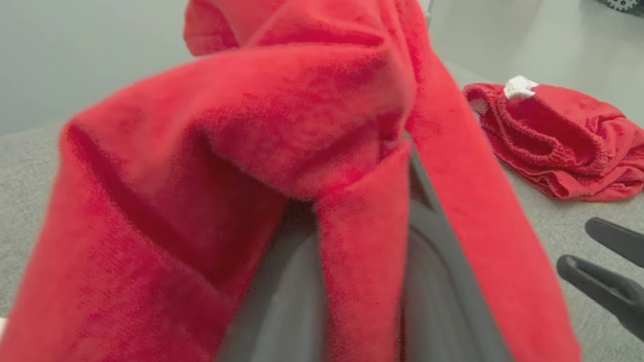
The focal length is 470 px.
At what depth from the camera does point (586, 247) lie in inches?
12.54

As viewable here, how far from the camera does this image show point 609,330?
0.876 feet

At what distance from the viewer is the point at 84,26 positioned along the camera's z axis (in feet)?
1.937

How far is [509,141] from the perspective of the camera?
0.359 meters

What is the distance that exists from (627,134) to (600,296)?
264 mm

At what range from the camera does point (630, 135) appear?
380mm

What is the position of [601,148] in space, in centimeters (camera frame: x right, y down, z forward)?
(20.8, -2.3, 33.6)

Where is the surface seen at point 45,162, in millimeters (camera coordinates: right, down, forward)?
(-162, -11, 282)

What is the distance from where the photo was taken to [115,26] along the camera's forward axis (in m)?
0.615

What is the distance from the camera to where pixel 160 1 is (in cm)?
63.5

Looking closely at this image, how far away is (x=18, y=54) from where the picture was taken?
22.02 inches

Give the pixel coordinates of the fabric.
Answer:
[273,101]
